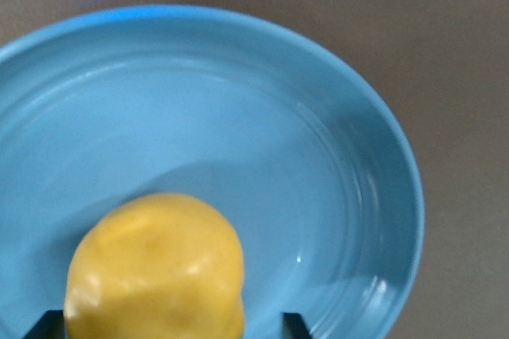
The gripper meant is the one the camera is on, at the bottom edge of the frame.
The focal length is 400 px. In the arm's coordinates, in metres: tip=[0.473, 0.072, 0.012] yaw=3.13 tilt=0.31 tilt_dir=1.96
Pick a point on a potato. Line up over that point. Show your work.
Potato: pixel (155, 300)
Spot straight below the gripper: (177, 323)
Offset right in the picture ≈ -0.007 m
Offset up in the picture ≈ 0.036 m
Picture right, in the arm's axes = (cos(yaw), sin(yaw)) = (cos(3.13), sin(3.13)) = (-1.000, 0.012)
Picture up, in the arm's axes = (-sin(yaw), cos(yaw)) = (-0.012, -1.000)
Move = offset right * picture right + offset up * picture up = -0.007 * (-1.000, 0.012) + 0.036 * (-0.012, -1.000) = (0.007, -0.036) m
New position = tip + move = (0.473, 0.072) + (0.007, -0.036) = (0.480, 0.036) m
Length of the move = sqrt(0.007^2 + (-0.036)^2) = 0.037 m
Lined up before the move (within 0.02 m)? 0.037 >= 0.02, so no
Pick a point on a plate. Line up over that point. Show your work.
Plate: pixel (181, 105)
Spot straight below the gripper: (177, 323)
Offset right in the picture ≈ 0.006 m
Offset up in the picture ≈ 0.087 m
Picture right, in the arm's axes = (cos(yaw), sin(yaw)) = (cos(3.13), sin(3.13)) = (-1.000, 0.012)
Picture up, in the arm's axes = (-sin(yaw), cos(yaw)) = (-0.012, -1.000)
Move = offset right * picture right + offset up * picture up = 0.006 * (-1.000, 0.012) + 0.087 * (-0.012, -1.000) = (-0.007, -0.087) m
New position = tip + move = (0.473, 0.072) + (-0.007, -0.087) = (0.466, -0.015) m
Length of the move = sqrt((-0.007)^2 + (-0.087)^2) = 0.087 m
Lined up before the move (within 0.02 m)? 0.087 >= 0.02, so no
